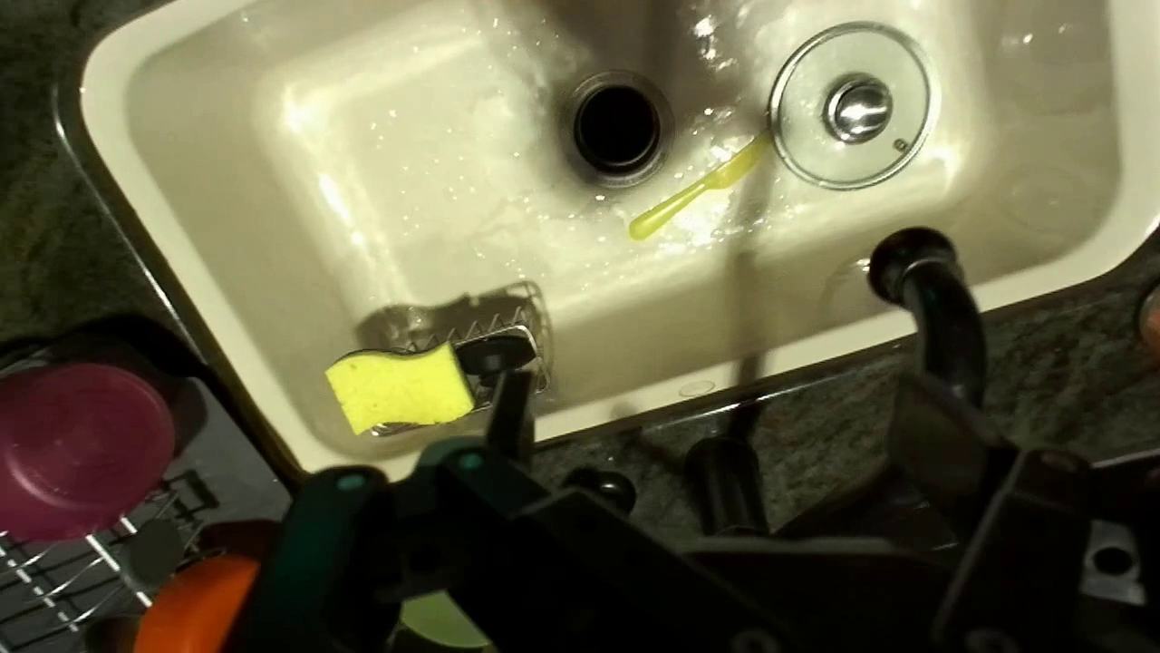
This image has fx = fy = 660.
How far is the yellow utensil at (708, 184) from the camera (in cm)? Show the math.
Real size ~ 15.4 cm
Edge pixels: (632, 237), (760, 149)
Size in the image = sqrt((760 - 632)**2 + (237 - 149)**2) = 155 px
Distance from the camera = focal length * real size / size in the image = 660 * 15.4 / 155 = 65.6 cm
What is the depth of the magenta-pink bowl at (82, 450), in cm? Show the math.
Real size ~ 10.9 cm
Edge pixels: (88, 363), (88, 534)
Size in the image = 534 - 363 = 171 px
Distance from the camera = focal length * real size / size in the image = 660 * 10.9 / 171 = 42.1 cm
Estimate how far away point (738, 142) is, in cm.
65.5
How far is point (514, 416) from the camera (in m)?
0.134
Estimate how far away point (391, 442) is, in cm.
62.1
